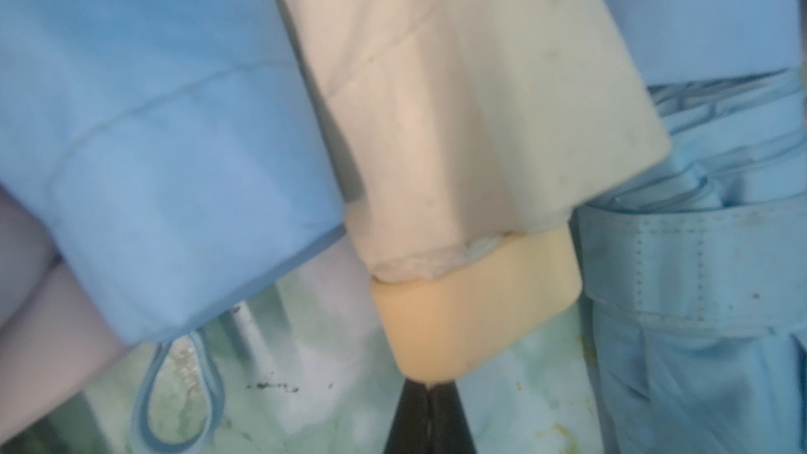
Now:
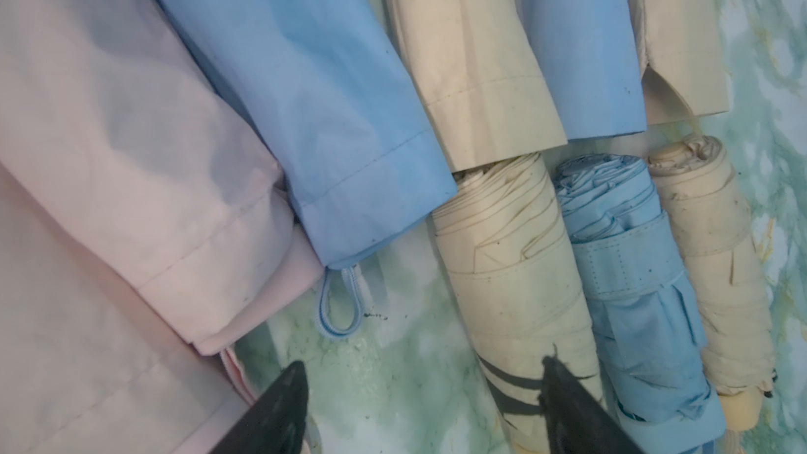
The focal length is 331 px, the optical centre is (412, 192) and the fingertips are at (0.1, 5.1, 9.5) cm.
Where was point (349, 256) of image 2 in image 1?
[160, 329]
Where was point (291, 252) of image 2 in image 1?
[36, 312]
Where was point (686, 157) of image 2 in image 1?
out of view
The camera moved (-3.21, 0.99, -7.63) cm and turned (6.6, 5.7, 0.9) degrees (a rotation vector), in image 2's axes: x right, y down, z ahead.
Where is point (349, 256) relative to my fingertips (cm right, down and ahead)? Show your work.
In image 1: (160, 329)
Lens distortion: small
Corrected for the turn = (160, 329) rotated by (-6.6, -5.7, -0.9) degrees = (88, 396)
Disparity in x = 88 - 349 = -261 px
Pixels from centre = 88 - 412 = -324 px
Depth = (focal length · move right - pixels from centre · move ahead) / disparity = (331 · (-3.21) - (-324) · (-7.63)) / (-261) = (-1062.51 - 2472.12) / (-261) = -3534.63 / (-261) = 13.5 cm
Right of the camera ≈ -2.6 cm
Down from the camera ≈ 2.4 cm
Offset = (right, down, depth) - fingertips = (-2.6, 2.4, 13.5) - (0.1, 5.1, 9.5) = (-2.7, -2.7, 4.0) cm
Between the fingers? no
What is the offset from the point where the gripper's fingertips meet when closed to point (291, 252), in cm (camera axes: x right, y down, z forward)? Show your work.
In image 1: (36, 312)
Lens distortion: small
Corrected for the turn = (36, 312) rotated by (-6.6, -5.7, -0.9) degrees = (-73, 385)
Disparity in x = -73 - 291 = -364 px
Pixels from centre = -73 - 412 = -485 px
Depth = (focal length · move right - pixels from centre · move ahead) / disparity = (331 · (-3.21) - (-485) · (-7.63)) / (-364) = (-1062.51 - 3700.55) / (-364) = -4763.06 / (-364) = 13.1 cm
Right of the camera ≈ -4.8 cm
Down from the camera ≈ 2.2 cm
Offset = (right, down, depth) - fingertips = (-4.8, 2.2, 13.1) - (0.1, 5.1, 9.5) = (-4.9, -2.9, 3.6) cm
Between the fingers? no
